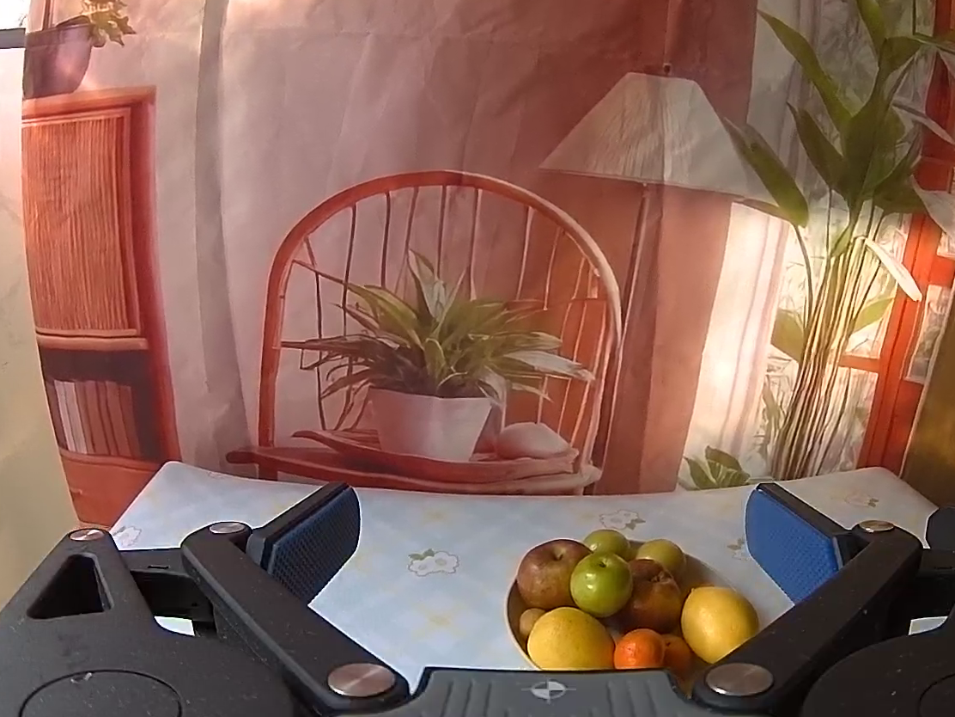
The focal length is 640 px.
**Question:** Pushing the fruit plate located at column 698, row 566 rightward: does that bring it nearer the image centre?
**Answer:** no

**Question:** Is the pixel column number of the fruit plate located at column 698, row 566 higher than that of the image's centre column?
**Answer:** yes

